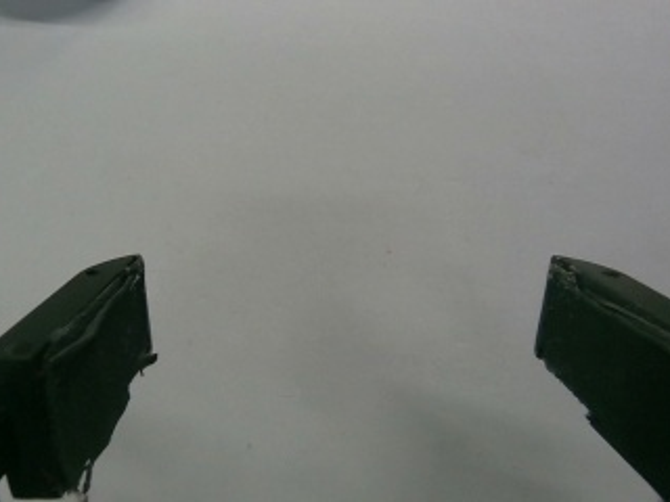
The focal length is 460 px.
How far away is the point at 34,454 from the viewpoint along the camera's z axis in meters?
0.060

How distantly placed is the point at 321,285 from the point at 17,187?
141 millimetres

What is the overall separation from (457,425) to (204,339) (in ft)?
0.275

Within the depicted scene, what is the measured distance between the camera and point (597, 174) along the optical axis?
192mm

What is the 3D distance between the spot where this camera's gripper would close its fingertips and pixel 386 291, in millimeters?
52

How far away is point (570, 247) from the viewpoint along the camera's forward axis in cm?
17.2

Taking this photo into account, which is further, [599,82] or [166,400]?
[599,82]

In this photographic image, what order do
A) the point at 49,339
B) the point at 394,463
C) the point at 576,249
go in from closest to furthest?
the point at 49,339 → the point at 394,463 → the point at 576,249

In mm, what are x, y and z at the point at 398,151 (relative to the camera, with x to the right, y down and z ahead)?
(27, -43, 200)

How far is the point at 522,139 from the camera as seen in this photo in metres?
0.204

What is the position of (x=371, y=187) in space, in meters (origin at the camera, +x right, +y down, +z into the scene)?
(0.015, -0.026, 0.189)

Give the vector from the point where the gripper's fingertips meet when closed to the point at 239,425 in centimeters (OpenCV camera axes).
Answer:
(-2.9, 4.6, 2.2)

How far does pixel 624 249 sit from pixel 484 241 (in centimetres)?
4.9

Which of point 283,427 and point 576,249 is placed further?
point 576,249

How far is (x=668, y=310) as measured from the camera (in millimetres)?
74

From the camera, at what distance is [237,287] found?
0.530 ft

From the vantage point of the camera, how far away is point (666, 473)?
0.070 m

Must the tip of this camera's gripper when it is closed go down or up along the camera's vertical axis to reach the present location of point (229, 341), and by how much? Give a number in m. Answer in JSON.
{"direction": "down", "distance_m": 0.024}

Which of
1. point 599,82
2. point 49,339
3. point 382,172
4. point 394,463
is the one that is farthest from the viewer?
point 599,82

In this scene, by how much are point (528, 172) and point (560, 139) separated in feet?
0.086

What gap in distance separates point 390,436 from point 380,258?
6.2 centimetres

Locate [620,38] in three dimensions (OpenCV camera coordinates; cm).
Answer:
(14.7, -11.0, 24.4)

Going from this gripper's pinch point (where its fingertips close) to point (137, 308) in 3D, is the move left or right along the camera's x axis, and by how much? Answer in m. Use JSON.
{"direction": "left", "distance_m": 0.039}

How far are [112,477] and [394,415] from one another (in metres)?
0.084

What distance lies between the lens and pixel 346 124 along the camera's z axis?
211 millimetres

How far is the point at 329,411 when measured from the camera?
0.453ft

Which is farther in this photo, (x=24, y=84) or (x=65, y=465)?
(x=24, y=84)
